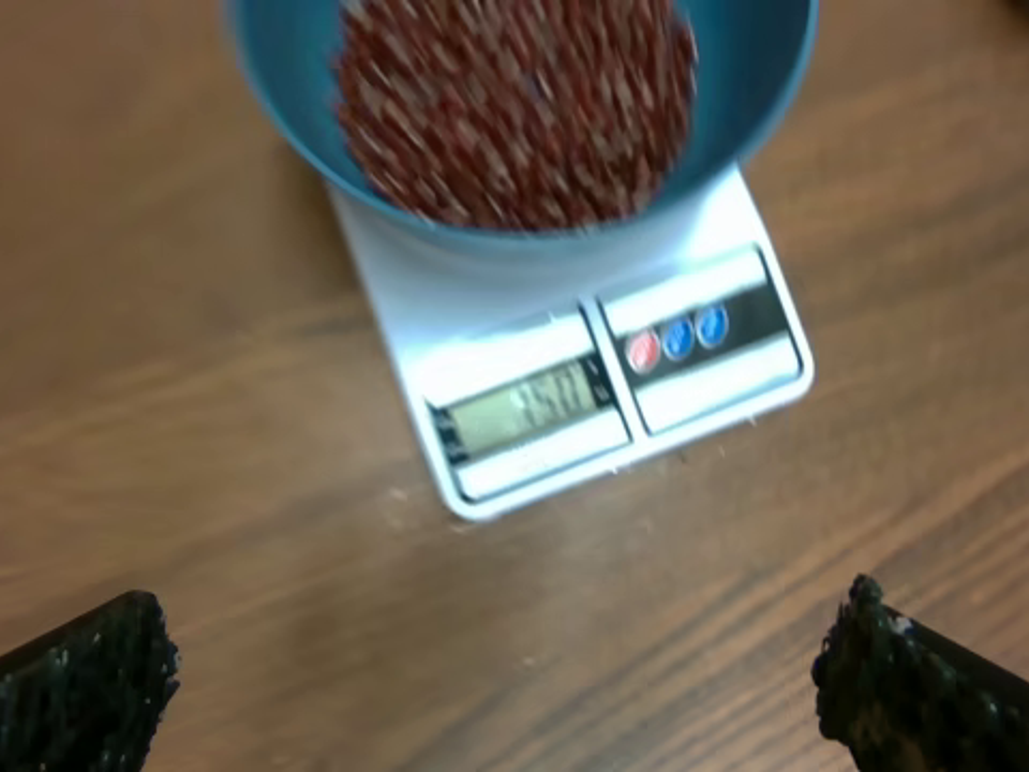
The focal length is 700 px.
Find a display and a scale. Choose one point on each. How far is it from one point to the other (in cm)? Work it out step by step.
Display: at (532, 406), depth ≈ 26.1 cm
Scale: at (588, 352), depth ≈ 26.3 cm
Difference across the image ≈ 2.9 cm
Depth difference = 26.3 - 26.1 = 0.2 cm
Straight-line distance = √(difference across the image² + depth difference²) = √(2.9² + 0.2²) = 2.9 cm
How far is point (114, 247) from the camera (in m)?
0.282
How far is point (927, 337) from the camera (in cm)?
29.0
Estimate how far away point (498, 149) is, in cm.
23.7
